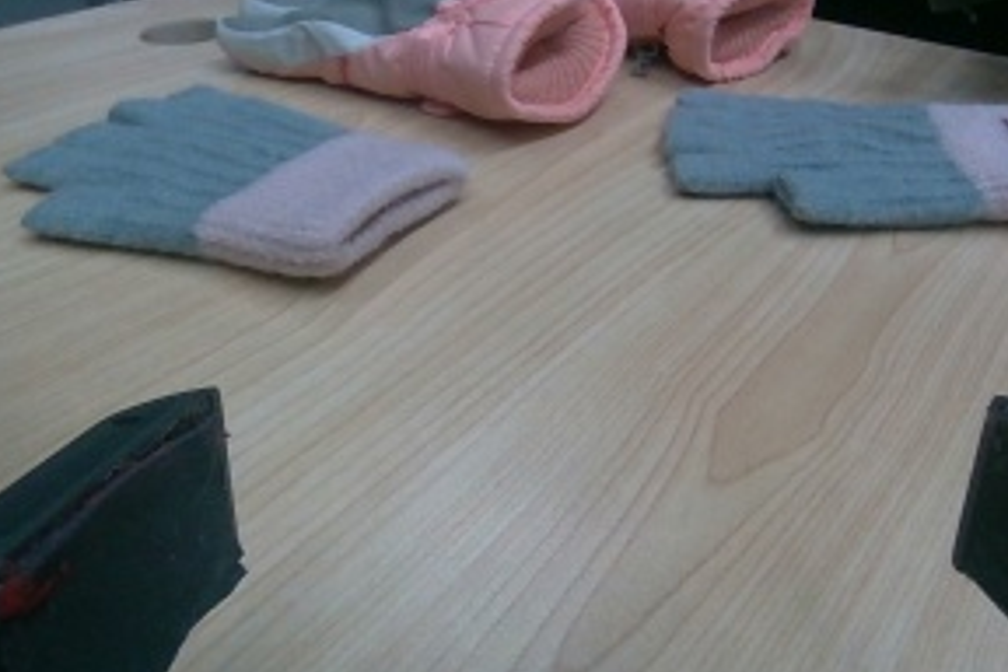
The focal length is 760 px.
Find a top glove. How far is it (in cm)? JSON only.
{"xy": [495, 47], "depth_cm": 28.6}
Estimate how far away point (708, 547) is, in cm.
15.6
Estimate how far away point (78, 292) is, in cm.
22.5
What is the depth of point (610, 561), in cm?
15.3
